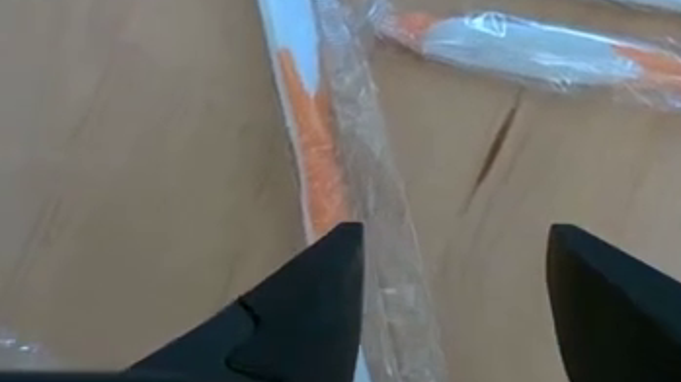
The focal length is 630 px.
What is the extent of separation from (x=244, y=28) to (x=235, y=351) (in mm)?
107

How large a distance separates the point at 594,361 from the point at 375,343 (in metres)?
0.084

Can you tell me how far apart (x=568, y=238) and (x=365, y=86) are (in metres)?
0.077

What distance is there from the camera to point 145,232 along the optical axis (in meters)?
0.154

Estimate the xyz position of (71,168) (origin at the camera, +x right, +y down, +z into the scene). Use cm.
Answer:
(-6.2, -0.5, 15.1)

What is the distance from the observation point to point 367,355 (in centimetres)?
16.4

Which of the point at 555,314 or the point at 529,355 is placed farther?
the point at 529,355

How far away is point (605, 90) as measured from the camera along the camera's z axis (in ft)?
0.543

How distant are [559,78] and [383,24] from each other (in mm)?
49

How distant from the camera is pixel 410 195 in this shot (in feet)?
0.535

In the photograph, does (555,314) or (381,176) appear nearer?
(555,314)

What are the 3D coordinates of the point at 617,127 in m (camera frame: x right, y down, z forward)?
(0.078, -0.018, 0.170)

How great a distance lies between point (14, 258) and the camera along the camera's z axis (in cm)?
15.0

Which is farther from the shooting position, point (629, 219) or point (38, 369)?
point (629, 219)

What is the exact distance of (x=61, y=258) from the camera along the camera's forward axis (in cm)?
15.2

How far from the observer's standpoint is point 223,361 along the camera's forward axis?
0.063 metres

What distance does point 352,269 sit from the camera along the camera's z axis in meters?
0.090
